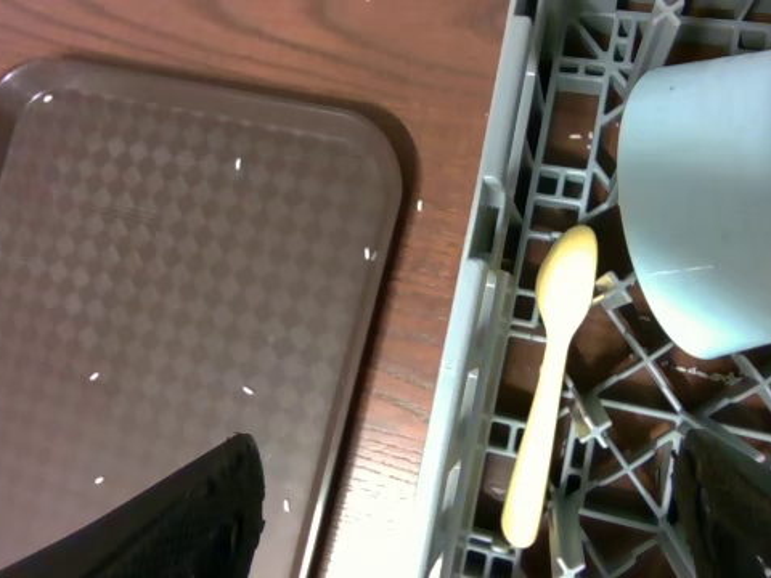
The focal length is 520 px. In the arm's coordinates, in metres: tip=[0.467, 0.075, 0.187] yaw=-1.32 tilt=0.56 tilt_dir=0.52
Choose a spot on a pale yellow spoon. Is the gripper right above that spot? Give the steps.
Pale yellow spoon: at (543, 386)
Where the gripper would land: (518, 391)
Offset right in the image ~ 0.014 m
Offset up in the image ~ 0.005 m
Image right, in the arm's axes = (cos(yaw), sin(yaw)) = (cos(-1.32), sin(-1.32)) = (0.248, -0.969)
Image up, in the arm's axes = (-sin(yaw), cos(yaw)) = (0.969, 0.248)
Move = offset right * image right + offset up * image up = 0.014 * (0.248, -0.969) + 0.005 * (0.969, 0.248) = (0.008, -0.012) m
New position = tip + move = (0.467, 0.075) + (0.008, -0.012) = (0.475, 0.063) m
Distance to move = sqrt(0.008**2 + (-0.012)**2) = 0.014 m
Lined up (within 0.02 m)? 0.014 < 0.02, so yes
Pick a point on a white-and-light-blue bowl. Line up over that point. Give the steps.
White-and-light-blue bowl: at (738, 191)
Where the gripper would land: (518, 391)
Offset right in the image ~ 0.075 m
Offset up in the image ~ 0.072 m
Image right, in the arm's axes = (cos(yaw), sin(yaw)) = (cos(-1.32), sin(-1.32)) = (0.248, -0.969)
Image up, in the arm's axes = (-sin(yaw), cos(yaw)) = (0.969, 0.248)
Move = offset right * image right + offset up * image up = 0.075 * (0.248, -0.969) + 0.072 * (0.969, 0.248) = (0.088, -0.055) m
New position = tip + move = (0.467, 0.075) + (0.088, -0.055) = (0.555, 0.020) m
Distance to move = sqrt(0.088**2 + (-0.055)**2) = 0.104 m
Lined up already (within 0.02 m)? 0.104 >= 0.02, so no
